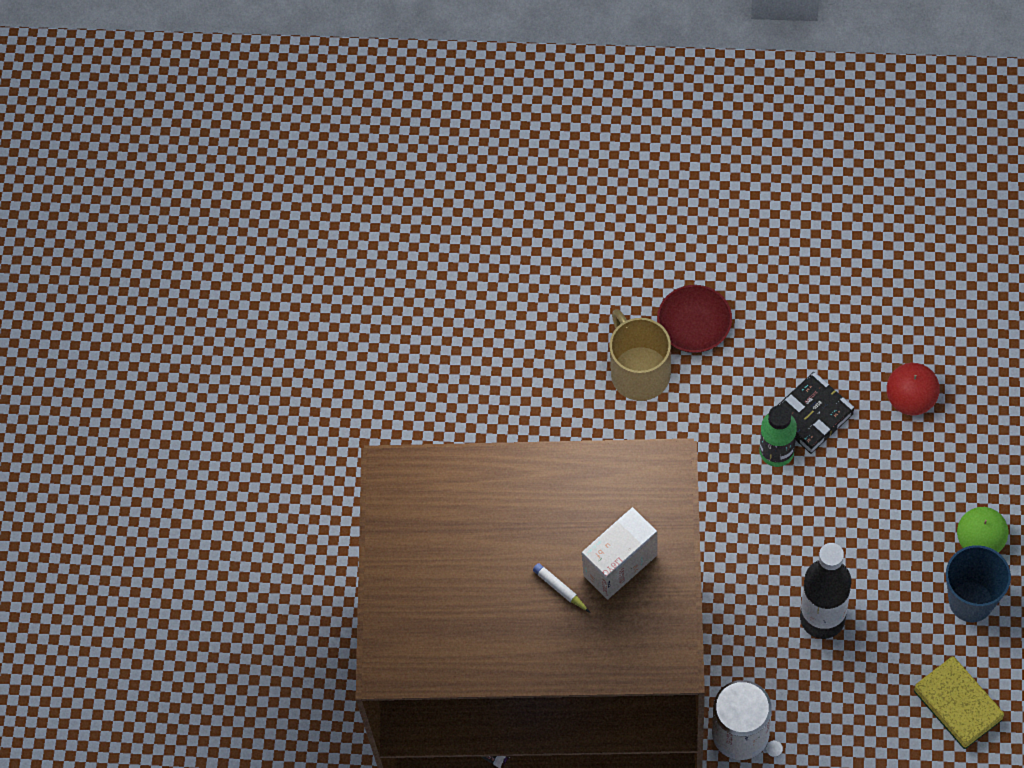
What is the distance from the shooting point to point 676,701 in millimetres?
3465

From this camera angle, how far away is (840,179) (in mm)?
4014

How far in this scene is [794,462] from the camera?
383.7cm

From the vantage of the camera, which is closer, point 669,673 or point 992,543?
point 669,673

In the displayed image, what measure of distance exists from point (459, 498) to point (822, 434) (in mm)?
677

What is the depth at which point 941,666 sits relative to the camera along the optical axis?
367.9 centimetres

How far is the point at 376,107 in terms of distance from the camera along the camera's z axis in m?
4.102

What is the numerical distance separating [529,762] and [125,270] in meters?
0.929

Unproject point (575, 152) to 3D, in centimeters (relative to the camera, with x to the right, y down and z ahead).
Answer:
(9.1, -33.1, 405.4)

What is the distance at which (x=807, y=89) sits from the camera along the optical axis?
407.7cm

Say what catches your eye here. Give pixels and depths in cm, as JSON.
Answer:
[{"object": "bottle", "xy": [826, 594], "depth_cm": 359.4}, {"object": "mug", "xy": [639, 357], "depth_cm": 391.0}]

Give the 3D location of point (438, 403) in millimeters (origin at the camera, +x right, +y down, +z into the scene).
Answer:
(-101, 27, 3901)

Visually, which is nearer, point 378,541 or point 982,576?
point 378,541

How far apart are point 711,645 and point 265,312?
2.593 feet

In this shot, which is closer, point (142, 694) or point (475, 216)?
point (142, 694)

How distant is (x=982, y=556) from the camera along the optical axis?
145.17 inches

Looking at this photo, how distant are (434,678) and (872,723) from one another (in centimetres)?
70.4

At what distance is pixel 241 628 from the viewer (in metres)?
3.778
